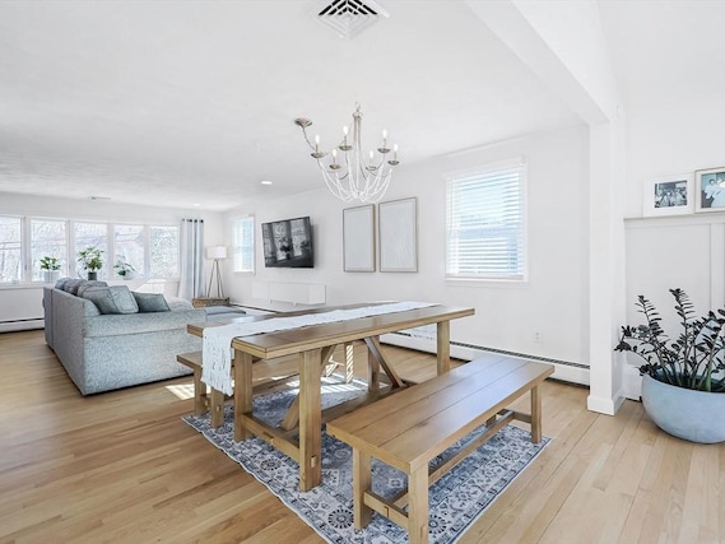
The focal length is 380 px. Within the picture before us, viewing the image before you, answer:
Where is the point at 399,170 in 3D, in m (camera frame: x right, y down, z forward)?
(0.46, -1.25, 4.64)

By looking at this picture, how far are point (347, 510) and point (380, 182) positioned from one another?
377cm

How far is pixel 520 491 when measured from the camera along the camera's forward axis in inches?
72.1

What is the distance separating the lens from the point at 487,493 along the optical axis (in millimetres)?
1806

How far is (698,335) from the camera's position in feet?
8.63

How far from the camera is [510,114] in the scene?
2995mm

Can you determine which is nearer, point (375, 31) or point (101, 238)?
point (375, 31)

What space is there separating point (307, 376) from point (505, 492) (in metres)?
1.11

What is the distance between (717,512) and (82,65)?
3.97 meters

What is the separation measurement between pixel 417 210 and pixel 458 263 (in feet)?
2.64

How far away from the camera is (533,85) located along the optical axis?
2.52 m

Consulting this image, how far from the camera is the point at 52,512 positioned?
172cm

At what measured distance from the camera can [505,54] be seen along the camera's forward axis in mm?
2131

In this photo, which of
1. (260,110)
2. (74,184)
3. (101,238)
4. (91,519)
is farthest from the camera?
(101,238)

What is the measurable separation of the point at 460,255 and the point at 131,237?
6.44 meters

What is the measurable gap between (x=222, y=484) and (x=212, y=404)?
0.71 meters

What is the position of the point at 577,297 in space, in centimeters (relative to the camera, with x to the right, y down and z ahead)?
(188, 22, 328)

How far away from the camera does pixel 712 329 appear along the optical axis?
2.28 metres

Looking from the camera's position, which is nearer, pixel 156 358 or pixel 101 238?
pixel 156 358

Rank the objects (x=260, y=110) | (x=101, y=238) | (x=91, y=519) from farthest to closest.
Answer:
(x=101, y=238) → (x=260, y=110) → (x=91, y=519)

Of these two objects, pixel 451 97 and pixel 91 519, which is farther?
pixel 451 97

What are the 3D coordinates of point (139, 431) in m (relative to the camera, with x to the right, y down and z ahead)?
(-1.48, 1.06, 2.53)

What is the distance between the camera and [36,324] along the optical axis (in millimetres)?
6436
